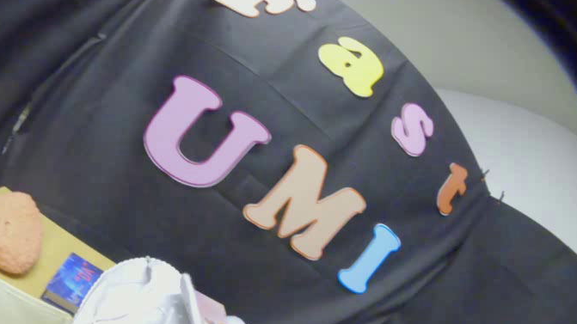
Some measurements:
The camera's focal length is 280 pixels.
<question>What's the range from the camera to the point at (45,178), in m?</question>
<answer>about 0.603 meters</answer>
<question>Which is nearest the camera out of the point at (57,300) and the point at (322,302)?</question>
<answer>the point at (57,300)</answer>
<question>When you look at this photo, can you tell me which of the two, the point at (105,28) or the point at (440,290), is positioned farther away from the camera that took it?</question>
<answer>the point at (440,290)</answer>
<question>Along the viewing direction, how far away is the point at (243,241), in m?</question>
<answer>about 0.837 meters</answer>
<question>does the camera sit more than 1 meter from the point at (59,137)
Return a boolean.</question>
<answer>false</answer>
